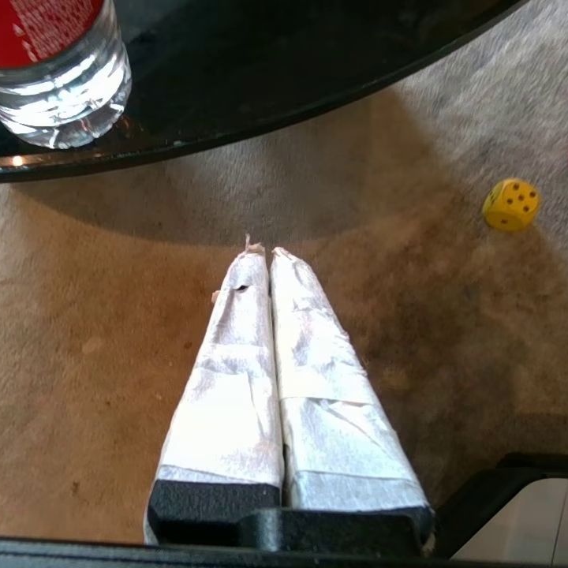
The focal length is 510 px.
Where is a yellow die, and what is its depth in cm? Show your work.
Location: (511, 203)
Endpoints: (503, 230), (520, 179)
Size in pixels = sqrt((520 - 503)^2 + (230 - 179)^2) = 54 px
Physical size: about 6.9 cm
Distance from the camera = focal length * physical size / size in pixels = 510 * 6.9 / 54 = 65.2 cm
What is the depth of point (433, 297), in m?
0.686
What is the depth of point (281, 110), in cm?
25.2
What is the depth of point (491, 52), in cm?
77.4
